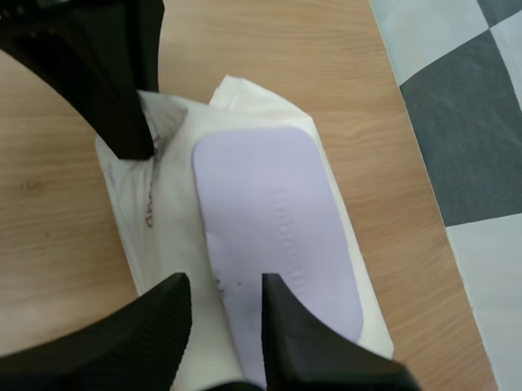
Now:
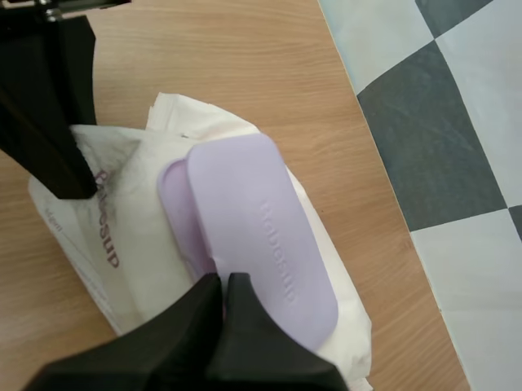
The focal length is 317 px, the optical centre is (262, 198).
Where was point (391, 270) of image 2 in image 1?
[424, 263]
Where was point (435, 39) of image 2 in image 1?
[490, 28]
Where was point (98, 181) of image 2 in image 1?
[155, 145]
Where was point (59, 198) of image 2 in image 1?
[118, 158]
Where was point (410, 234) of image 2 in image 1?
[446, 229]
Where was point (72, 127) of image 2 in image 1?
[138, 92]
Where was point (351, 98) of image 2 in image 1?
[393, 88]
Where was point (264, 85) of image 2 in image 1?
[308, 70]
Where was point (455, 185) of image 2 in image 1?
[499, 180]
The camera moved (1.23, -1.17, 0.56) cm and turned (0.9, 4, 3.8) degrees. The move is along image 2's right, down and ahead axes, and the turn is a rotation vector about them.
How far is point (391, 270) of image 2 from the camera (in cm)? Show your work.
Match in image 1: (424, 263)
Lens distortion: small
Corrected for the turn = (424, 263) rotated by (-0.9, -4, -3.8) degrees = (401, 256)
Parallax in y = 256 − 270 = -14 px
Pixels from centre = 256 − 198 = 58 px
Depth = (focal length × move down − pixels from centre × move ahead) ÷ parallax = (317 × (-1.17) − 58 × 0.56) ÷ (-14) = (-370.89 − 32.48) ÷ (-14) = -403.37 ÷ (-14) = 28.8 cm
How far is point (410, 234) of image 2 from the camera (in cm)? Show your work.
Match in image 1: (446, 229)
Lens distortion: small
Corrected for the turn = (446, 229) rotated by (-0.9, -4, -3.8) degrees = (419, 222)
Parallax in y = 222 − 234 = -12 px
Pixels from centre = 222 − 198 = 24 px
Depth = (focal length × move down − pixels from centre × move ahead) ÷ parallax = (317 × (-1.17) − 24 × 0.56) ÷ (-12) = (-370.89 − 13.44) ÷ (-12) = -384.33 ÷ (-12) = 32.0 cm
